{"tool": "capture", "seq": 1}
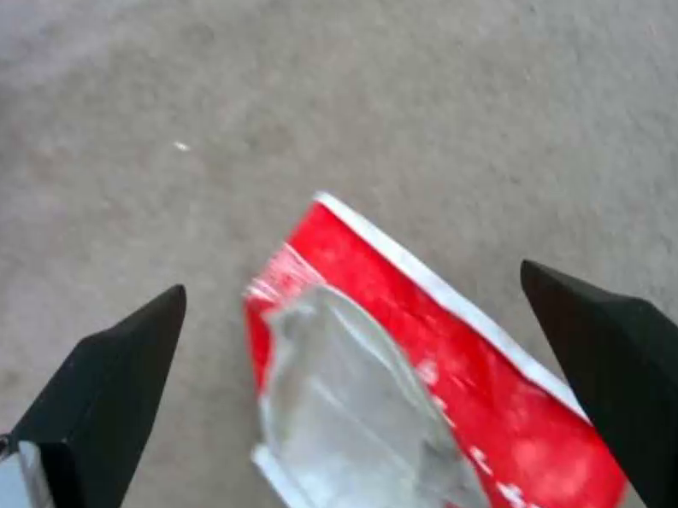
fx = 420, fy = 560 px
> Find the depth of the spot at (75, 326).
8.7 in.
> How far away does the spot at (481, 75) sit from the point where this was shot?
10.7 in.
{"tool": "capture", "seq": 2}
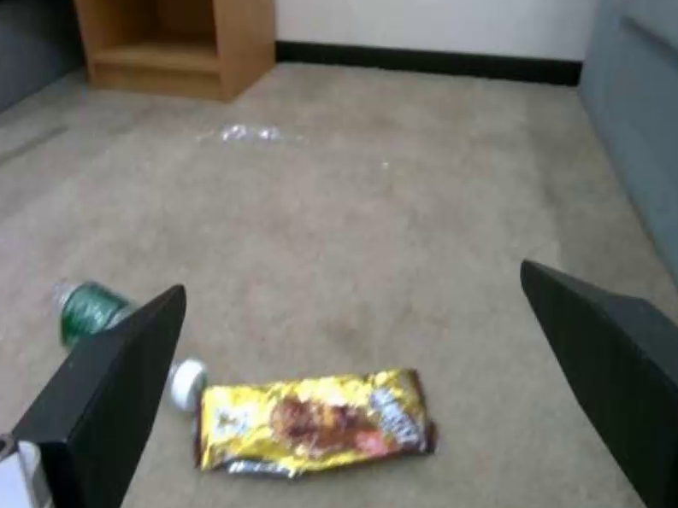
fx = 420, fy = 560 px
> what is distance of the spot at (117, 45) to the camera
43.4 in.
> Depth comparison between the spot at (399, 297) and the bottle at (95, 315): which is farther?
The spot at (399, 297).
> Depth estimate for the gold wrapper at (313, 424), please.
14.3 in.
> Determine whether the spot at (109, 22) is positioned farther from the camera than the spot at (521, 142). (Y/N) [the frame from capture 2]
Y.
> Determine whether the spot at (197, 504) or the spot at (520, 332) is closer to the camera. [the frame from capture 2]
The spot at (197, 504).
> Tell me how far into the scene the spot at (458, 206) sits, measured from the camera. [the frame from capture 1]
9.3 in.
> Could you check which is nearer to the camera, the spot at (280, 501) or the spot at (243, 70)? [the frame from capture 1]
The spot at (280, 501).
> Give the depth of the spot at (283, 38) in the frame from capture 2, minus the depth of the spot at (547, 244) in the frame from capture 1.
39.4 in.
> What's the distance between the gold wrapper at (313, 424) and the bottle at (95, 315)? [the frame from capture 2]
8.5 in.
